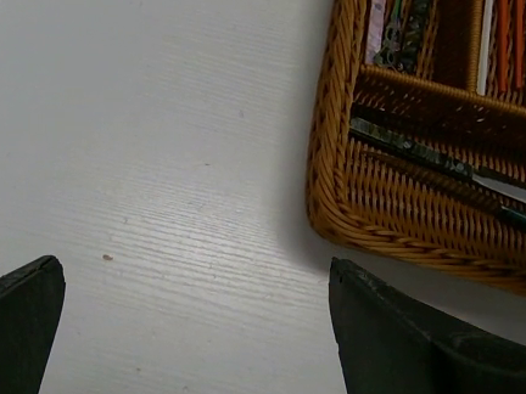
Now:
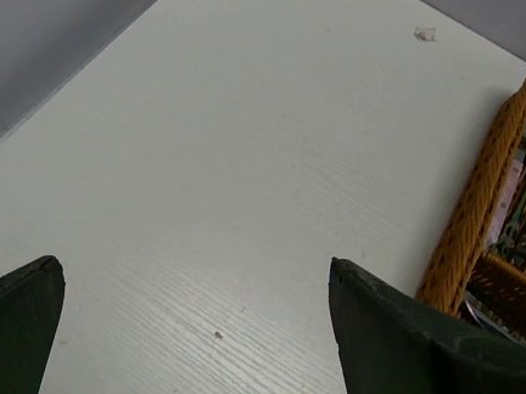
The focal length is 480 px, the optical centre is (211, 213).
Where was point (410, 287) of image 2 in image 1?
[303, 133]
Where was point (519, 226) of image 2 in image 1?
[400, 25]
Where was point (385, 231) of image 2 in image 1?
[259, 79]
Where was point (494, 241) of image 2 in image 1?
[378, 50]
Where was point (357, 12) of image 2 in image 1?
out of view
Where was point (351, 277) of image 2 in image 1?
on the gripper
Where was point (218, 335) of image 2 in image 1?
[107, 257]
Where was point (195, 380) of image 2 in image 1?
[97, 313]
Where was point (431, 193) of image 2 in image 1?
[300, 20]
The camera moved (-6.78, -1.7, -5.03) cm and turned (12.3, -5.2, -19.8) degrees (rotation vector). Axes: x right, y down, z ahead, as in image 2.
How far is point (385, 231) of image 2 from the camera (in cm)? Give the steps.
In image 1: (259, 79)
Lens distortion: small
Corrected for the turn = (259, 79) rotated by (-12.3, 5.2, 19.8) degrees = (325, 213)
Parallax in x = 325 - 385 = -60 px
Pixels from centre = 325 - 211 = 114 px
Depth = (focal length · move right - pixels from centre · move ahead) / parallax = (480 · (-6.78) - 114 · (-5.03)) / (-60) = (-3254.4 - (-573.42)) / (-60) = -2680.98 / (-60) = 44.7 cm
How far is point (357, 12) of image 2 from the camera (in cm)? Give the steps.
In image 1: out of view, so can't triangulate
Depth by eye ≈ 56.1 cm
